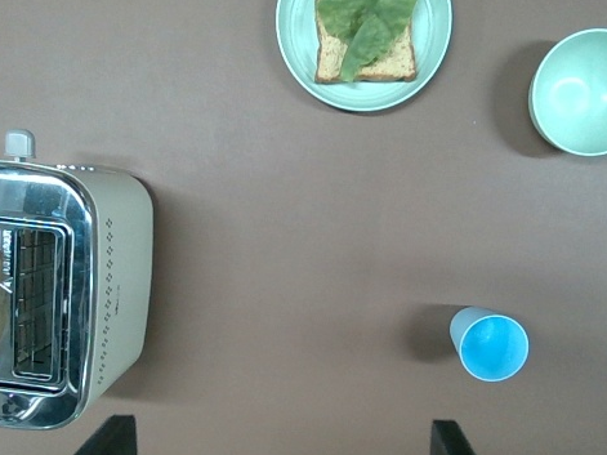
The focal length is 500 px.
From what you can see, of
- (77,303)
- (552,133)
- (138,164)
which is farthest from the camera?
(138,164)

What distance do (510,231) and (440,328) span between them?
14.9 centimetres

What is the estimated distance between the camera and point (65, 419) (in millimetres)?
469

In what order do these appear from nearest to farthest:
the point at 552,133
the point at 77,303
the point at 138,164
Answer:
the point at 77,303 → the point at 552,133 → the point at 138,164

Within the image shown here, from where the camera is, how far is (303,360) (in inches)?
25.07

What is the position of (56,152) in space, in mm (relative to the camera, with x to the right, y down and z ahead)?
(-304, -91, 624)

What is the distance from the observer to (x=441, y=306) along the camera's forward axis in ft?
2.047

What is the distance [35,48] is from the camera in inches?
24.18

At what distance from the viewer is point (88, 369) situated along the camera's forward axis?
0.467 m

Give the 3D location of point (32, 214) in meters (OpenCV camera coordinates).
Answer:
(-0.240, -0.011, 0.448)

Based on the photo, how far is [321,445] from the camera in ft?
2.119

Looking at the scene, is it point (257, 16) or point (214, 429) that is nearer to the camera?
point (257, 16)

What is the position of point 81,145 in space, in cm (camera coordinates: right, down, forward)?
(-27.1, -10.0, 62.3)

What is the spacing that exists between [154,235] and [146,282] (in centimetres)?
6.4

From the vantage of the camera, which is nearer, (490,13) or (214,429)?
(490,13)

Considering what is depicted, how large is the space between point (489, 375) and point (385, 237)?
0.659ft

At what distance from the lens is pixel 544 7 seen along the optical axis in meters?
0.590

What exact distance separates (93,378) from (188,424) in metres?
0.214

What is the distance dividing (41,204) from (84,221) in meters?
0.039

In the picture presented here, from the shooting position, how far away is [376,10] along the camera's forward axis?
56.2 cm

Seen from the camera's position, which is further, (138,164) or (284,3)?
(138,164)

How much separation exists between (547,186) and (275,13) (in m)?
0.387

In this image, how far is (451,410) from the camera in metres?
0.635
